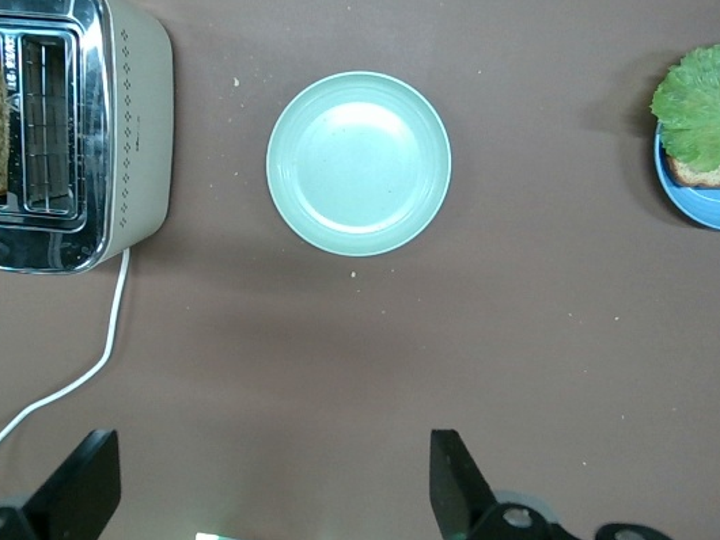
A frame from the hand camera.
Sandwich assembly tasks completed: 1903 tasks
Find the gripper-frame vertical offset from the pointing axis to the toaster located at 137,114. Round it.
Up by 15 cm.

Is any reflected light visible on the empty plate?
Yes, a bright reflection is visible on the plate's surface.

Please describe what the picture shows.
The picture shows a brownish-grey surface scattered with crumbs, holding a toaster with a cord, an empty pale green plate and a blue plate with bread and lettuce, with two dark gripper fingers at the lower edge.

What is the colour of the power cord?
White

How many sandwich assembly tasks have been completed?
A total of 1903 tasks have been completed.

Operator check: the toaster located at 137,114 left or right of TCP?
Left.

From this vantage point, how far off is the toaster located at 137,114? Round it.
47 cm.

